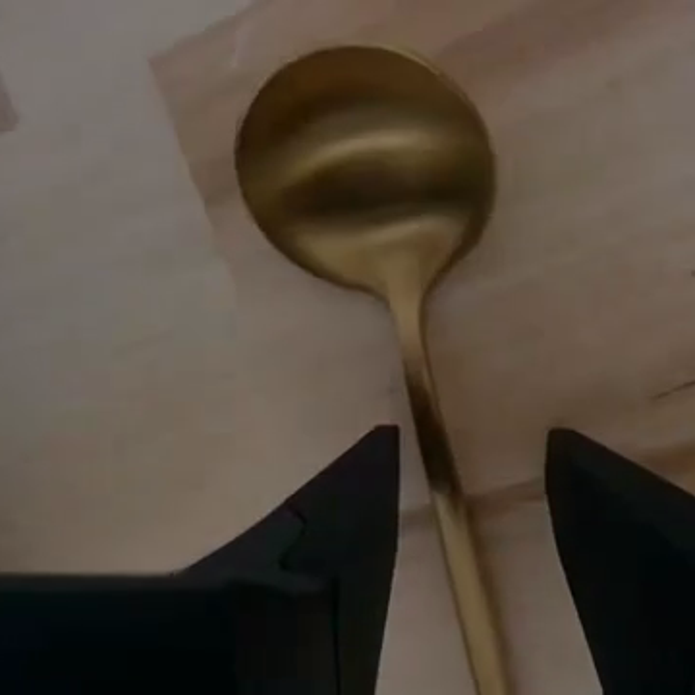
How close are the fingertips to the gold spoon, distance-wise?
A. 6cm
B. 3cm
A
